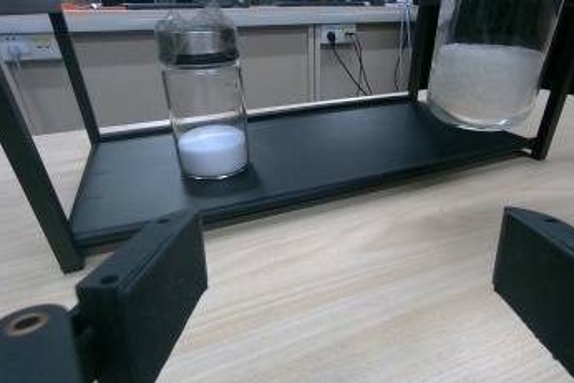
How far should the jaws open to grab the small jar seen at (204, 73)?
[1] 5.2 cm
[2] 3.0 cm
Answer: 1
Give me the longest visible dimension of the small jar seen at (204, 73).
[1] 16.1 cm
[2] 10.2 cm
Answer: 2
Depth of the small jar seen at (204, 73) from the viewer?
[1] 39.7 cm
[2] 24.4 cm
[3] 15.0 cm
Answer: 2
